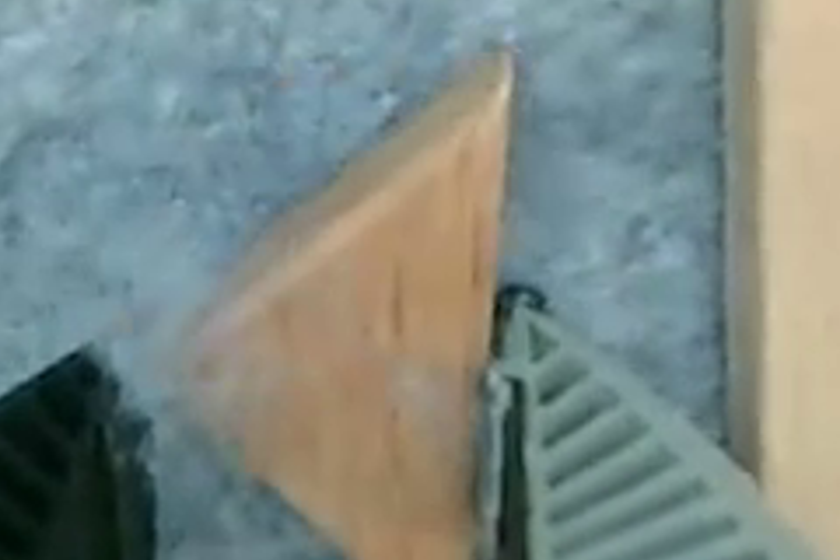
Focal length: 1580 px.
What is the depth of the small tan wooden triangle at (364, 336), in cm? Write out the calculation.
Real size ≈ 2.1 cm
Edge pixels: (192, 324), (489, 345)
Size in pixels = √((489 - 192)² + (345 - 324)²) = 298 px
Depth = focal length · real size / size in pixels = 1580 · 2.1 / 298 = 11.1 cm
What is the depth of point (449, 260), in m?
0.105
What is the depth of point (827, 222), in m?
0.105
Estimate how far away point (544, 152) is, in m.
0.112
